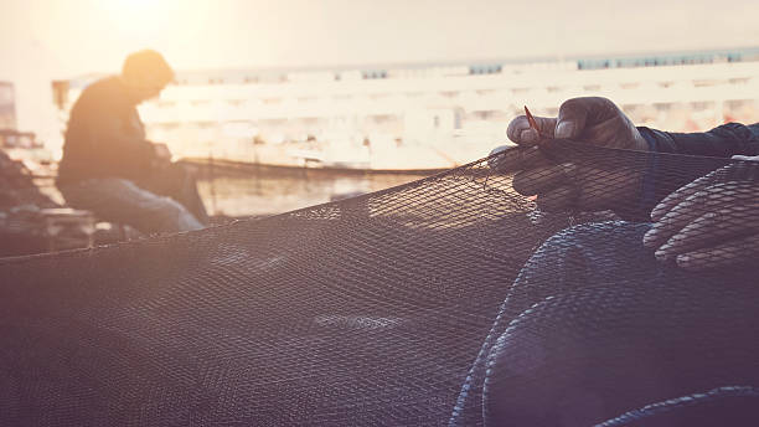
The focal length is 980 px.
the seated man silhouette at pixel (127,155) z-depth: 4.33m
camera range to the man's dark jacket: 4.31m
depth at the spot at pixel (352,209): 2.15m
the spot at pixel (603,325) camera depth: 1.99m
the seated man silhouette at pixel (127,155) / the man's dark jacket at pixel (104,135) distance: 0.13m
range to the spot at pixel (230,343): 2.19m
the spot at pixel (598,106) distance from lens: 2.15m
